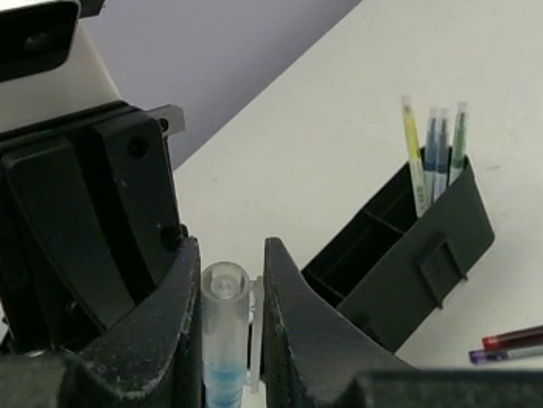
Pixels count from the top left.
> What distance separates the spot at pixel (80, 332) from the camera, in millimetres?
214 mm.
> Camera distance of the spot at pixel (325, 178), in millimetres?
701 mm.
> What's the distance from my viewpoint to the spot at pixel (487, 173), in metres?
0.600 m.
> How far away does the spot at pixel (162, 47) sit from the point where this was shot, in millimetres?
809 mm.
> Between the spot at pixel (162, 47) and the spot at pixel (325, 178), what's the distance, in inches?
11.7 in.
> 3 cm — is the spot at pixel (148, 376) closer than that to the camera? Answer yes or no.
No.
